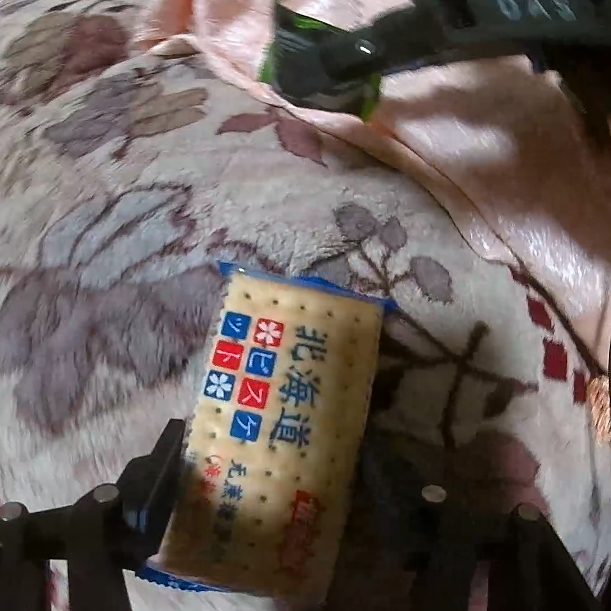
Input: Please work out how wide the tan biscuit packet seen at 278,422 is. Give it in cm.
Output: 5.5 cm
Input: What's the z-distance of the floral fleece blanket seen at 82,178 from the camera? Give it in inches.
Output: 6.8 in
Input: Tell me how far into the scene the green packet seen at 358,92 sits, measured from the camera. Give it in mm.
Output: 97 mm
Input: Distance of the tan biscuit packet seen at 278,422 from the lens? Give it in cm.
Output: 10.8 cm
